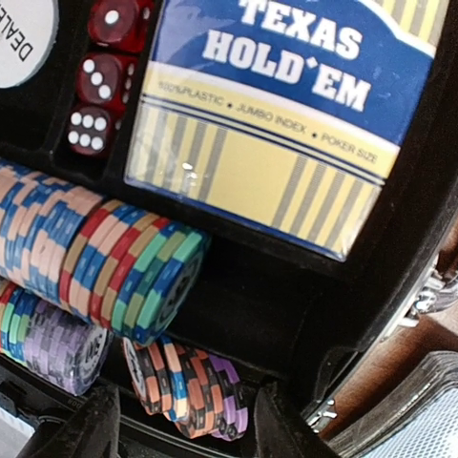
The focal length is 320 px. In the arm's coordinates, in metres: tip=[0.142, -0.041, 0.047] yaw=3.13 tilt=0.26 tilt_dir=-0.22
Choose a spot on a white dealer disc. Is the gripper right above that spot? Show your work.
White dealer disc: pixel (14, 31)
Where the gripper would land: (190, 393)
Gap right in the picture ≈ -0.074 m
Gap up in the picture ≈ 0.122 m
Picture right, in the arm's axes = (cos(yaw), sin(yaw)) = (cos(3.13), sin(3.13)) = (-1.000, 0.012)
Picture up, in the arm's axes = (-sin(yaw), cos(yaw)) = (-0.012, -1.000)
Move = gap right × picture right + gap up × picture up = -0.074 × (-1.000, 0.012) + 0.122 × (-0.012, -1.000) = (0.073, -0.123) m
Target = tip + move = (0.142, -0.041) + (0.073, -0.123) = (0.215, -0.164) m
Distance to move = √(0.073² + (-0.123)²) = 0.143 m
Lined up (within 0.02 m)? 0.143 ≥ 0.02, so no
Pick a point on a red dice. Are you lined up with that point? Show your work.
Red dice: pixel (105, 73)
Where the gripper would land: (190, 393)
Gap right in the picture ≈ -0.029 m
Gap up in the picture ≈ 0.097 m
Picture right, in the arm's axes = (cos(yaw), sin(yaw)) = (cos(3.13), sin(3.13)) = (-1.000, 0.012)
Picture up, in the arm's axes = (-sin(yaw), cos(yaw)) = (-0.012, -1.000)
Move = gap right × picture right + gap up × picture up = -0.029 × (-1.000, 0.012) + 0.097 × (-0.012, -1.000) = (0.028, -0.097) m
Target = tip + move = (0.142, -0.041) + (0.028, -0.097) = (0.170, -0.138) m
Distance to move = √(0.028² + (-0.097)²) = 0.101 m
Lined up (within 0.02 m)? 0.101 ≥ 0.02, so no
